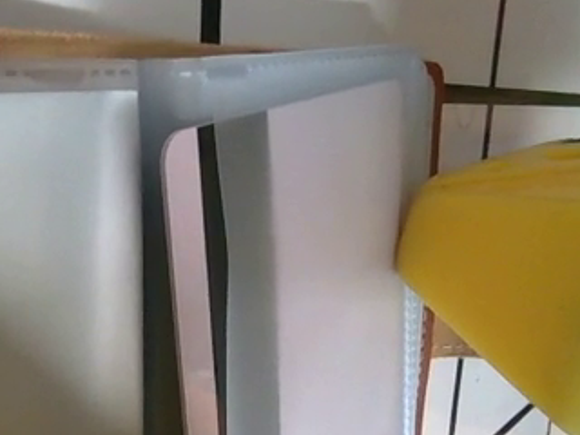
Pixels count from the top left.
Check: the card at pixel 196,367 nearer than 0.05m to camera?
Answer: Nope.
Check: point 220,316 nearer than 0.05m to camera?
Answer: Nope.
Check: point 106,412 nearer than 0.04m to camera?
Answer: Nope.
